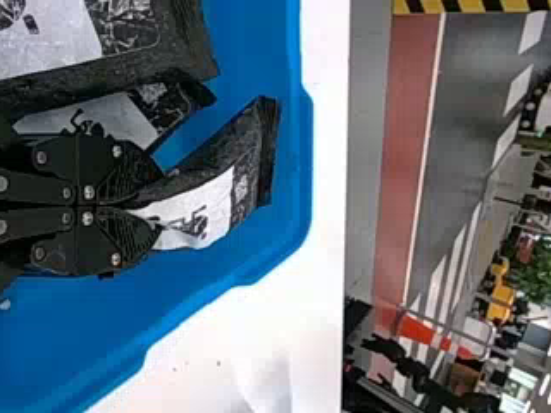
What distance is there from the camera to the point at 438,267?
4.83m

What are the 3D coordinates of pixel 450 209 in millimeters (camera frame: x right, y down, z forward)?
(2162, 32, 4572)

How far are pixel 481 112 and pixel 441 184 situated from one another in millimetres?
1353

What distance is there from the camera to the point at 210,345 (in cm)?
37.3

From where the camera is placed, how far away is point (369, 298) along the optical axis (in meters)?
2.99

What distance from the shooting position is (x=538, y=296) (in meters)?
9.57

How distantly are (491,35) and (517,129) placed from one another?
14.724ft

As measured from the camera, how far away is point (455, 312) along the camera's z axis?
271.98 inches

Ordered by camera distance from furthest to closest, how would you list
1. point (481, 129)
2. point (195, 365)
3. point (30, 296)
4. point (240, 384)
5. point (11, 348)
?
point (481, 129), point (240, 384), point (195, 365), point (30, 296), point (11, 348)

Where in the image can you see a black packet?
(202, 214)

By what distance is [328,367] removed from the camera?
633 mm

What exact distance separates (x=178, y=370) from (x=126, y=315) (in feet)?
0.49

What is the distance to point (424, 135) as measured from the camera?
3153 mm

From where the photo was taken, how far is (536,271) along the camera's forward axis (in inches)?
369.86

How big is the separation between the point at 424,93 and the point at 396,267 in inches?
61.55

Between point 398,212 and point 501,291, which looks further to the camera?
point 501,291

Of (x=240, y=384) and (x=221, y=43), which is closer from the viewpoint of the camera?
(x=221, y=43)

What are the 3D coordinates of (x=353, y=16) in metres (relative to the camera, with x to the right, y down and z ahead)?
(0.377, -0.918, 1.777)
